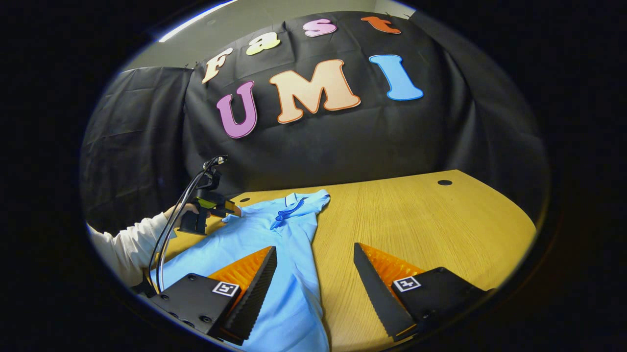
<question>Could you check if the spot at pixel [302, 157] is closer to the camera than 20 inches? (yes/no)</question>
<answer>no</answer>
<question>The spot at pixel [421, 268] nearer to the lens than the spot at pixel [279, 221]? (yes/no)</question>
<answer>yes</answer>
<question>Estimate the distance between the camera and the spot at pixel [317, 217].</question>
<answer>16.4 inches</answer>
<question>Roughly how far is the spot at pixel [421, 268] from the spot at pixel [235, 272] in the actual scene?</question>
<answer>9.8 inches</answer>
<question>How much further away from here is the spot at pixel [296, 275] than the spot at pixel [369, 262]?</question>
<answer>4.0 inches</answer>
